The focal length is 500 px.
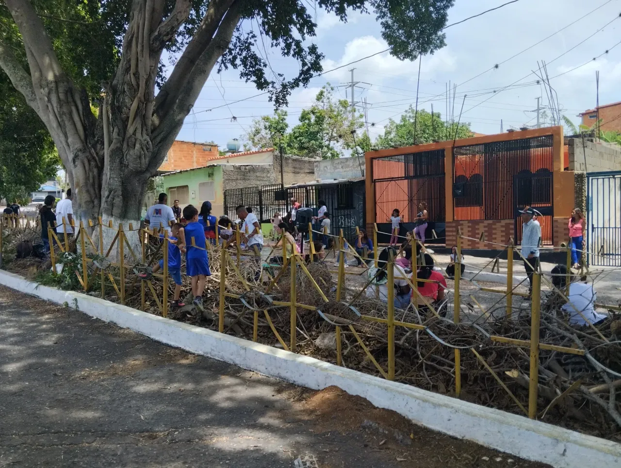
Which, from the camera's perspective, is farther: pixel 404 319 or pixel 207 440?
pixel 404 319

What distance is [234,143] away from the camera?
32562mm

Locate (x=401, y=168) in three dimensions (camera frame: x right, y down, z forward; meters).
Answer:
(2.95, -2.12, 16.22)

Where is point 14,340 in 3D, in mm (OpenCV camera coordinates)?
(-3554, 1272, 5996)

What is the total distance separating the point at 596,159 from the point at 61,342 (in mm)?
13932

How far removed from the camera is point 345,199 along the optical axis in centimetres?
1736

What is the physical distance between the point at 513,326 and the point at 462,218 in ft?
34.7

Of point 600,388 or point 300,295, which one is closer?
point 600,388

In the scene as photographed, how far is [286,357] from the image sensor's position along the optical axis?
455 centimetres

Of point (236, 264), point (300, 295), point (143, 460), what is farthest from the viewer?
point (236, 264)

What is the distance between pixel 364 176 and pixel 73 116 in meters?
11.7

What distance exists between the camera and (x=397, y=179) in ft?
51.6

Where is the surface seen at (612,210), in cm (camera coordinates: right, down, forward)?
(799, -62, 1323)

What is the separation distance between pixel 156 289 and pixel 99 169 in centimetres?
283

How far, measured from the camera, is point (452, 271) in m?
7.97

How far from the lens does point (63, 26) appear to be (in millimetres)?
10930

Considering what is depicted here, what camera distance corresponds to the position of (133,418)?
3.82 m

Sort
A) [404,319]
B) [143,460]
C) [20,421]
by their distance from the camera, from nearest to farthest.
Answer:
[143,460], [20,421], [404,319]

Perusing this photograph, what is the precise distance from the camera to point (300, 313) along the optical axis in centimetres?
525

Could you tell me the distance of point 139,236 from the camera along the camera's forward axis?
8227 mm

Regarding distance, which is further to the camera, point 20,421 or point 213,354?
point 213,354

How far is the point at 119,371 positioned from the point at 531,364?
3753mm

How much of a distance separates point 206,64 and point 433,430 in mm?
7036
